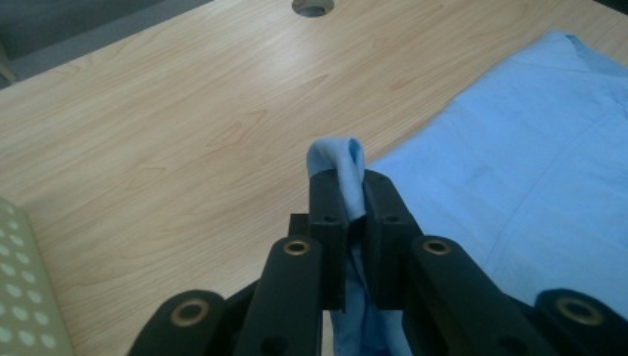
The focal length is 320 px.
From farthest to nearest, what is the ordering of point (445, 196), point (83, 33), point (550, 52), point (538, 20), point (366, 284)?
1. point (83, 33)
2. point (538, 20)
3. point (550, 52)
4. point (445, 196)
5. point (366, 284)

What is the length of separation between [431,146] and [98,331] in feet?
0.867

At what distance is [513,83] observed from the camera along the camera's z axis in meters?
0.288

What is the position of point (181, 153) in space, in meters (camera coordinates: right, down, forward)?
(-0.110, -0.020, 0.267)

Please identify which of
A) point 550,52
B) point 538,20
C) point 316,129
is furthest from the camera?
point 538,20

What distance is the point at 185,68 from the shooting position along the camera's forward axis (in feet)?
1.050

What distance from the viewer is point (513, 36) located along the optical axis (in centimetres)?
33.5

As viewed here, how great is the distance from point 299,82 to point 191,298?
0.888ft

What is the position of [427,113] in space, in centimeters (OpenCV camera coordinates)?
(10.1, -5.6, 28.3)

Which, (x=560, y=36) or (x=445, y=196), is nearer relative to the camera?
(x=445, y=196)

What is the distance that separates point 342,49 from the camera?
0.329 metres

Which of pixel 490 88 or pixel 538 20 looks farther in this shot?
pixel 538 20

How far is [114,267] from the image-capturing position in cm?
21.8

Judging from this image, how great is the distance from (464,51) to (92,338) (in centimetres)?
39.1

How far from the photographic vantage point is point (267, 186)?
249 millimetres

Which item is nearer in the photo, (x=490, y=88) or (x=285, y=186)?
(x=285, y=186)

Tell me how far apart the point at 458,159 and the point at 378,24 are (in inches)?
7.40

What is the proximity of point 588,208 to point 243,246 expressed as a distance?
0.246 meters

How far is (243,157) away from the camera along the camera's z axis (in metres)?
0.263

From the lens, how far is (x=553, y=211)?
0.226 meters

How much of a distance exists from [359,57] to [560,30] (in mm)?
218

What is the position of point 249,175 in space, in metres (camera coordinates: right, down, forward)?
(-0.050, -0.001, 0.254)

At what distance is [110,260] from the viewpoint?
0.726ft
